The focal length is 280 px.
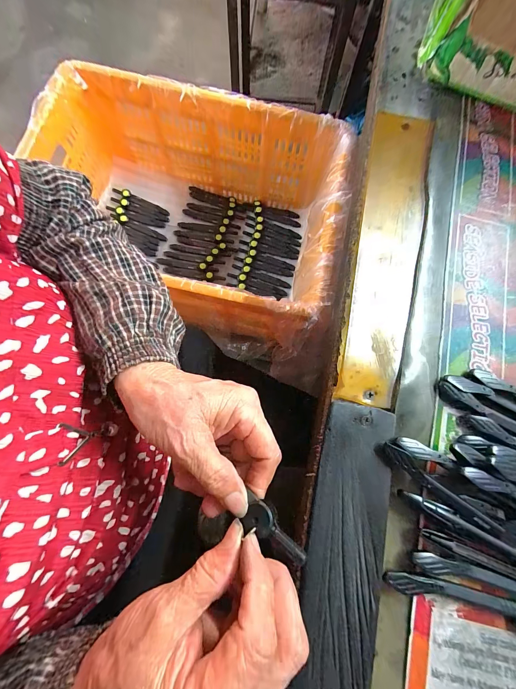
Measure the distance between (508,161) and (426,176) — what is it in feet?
0.319

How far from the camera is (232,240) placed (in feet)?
2.033

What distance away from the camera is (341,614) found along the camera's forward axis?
177mm

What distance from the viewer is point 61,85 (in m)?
0.468

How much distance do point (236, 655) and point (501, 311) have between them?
29.6 cm

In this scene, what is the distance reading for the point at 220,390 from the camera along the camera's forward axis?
18.3cm

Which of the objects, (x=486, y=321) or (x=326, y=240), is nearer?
(x=486, y=321)

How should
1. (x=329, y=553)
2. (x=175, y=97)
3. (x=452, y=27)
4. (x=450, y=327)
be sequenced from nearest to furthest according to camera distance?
(x=329, y=553) → (x=450, y=327) → (x=452, y=27) → (x=175, y=97)

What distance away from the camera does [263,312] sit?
15.79 inches

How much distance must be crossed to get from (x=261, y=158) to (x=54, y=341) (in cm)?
51.9

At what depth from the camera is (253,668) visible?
0.117m

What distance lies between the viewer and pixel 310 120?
1.530 feet

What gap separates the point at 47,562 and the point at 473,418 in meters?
0.313

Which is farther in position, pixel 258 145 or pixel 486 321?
pixel 258 145

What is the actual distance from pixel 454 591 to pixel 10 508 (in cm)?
28.0

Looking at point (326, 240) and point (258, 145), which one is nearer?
point (326, 240)

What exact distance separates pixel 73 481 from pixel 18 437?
0.060m

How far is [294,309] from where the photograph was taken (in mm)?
375

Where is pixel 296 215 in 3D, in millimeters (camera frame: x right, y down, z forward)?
(89, -295, 639)

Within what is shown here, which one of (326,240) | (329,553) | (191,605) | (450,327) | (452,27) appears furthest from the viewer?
(326,240)

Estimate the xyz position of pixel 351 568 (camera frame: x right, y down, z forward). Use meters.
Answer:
(0.061, 0.147, 0.182)

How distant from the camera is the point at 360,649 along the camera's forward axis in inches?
6.80

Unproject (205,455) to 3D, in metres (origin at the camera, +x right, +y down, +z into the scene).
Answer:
(-0.032, 0.068, 0.170)
